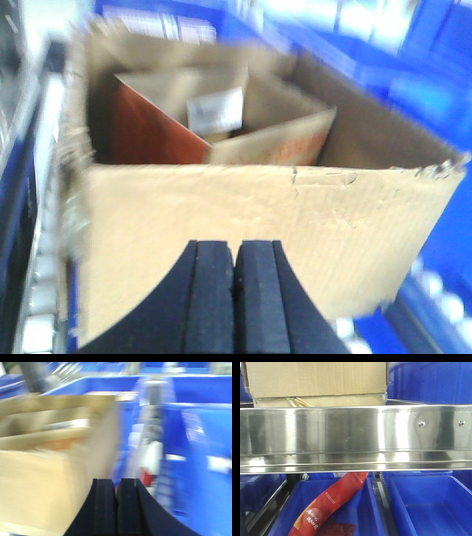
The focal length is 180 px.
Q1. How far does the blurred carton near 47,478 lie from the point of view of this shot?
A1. 22.2 centimeters

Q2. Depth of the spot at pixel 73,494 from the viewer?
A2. 23.2 centimeters

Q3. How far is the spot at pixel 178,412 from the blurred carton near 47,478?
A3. 38.7 centimeters

